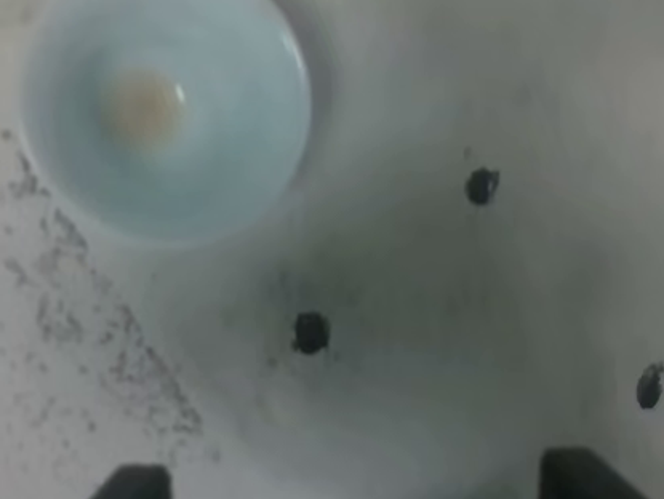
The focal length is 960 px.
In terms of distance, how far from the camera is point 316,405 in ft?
0.806

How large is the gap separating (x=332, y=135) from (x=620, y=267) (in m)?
0.096

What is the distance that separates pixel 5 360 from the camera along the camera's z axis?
0.217 m

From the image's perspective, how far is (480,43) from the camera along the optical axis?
0.256 m

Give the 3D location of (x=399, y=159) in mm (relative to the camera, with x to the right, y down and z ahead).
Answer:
(17, -23, 249)

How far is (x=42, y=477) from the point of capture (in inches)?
8.75

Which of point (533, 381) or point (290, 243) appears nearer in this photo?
point (290, 243)

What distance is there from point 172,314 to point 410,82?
8.5 centimetres

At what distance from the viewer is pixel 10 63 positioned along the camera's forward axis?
21.2 centimetres

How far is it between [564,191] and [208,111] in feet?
0.350

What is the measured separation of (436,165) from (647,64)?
72 mm

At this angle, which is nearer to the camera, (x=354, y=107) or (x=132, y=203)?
(x=132, y=203)

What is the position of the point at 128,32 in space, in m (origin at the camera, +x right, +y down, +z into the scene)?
(-0.044, -0.047, 0.208)

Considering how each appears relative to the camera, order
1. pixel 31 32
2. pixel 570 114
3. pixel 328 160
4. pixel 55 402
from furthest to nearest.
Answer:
pixel 570 114, pixel 328 160, pixel 55 402, pixel 31 32

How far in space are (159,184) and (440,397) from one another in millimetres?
98

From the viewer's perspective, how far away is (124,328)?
226 mm

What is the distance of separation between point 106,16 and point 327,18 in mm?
59

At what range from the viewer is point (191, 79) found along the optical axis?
0.217 meters

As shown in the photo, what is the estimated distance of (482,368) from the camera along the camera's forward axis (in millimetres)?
263

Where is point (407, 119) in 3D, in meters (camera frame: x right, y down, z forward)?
(0.019, -0.034, 0.249)

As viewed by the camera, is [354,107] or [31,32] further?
[354,107]

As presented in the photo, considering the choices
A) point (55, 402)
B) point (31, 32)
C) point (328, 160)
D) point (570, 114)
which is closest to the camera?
point (31, 32)

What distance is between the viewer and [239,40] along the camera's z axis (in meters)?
0.210
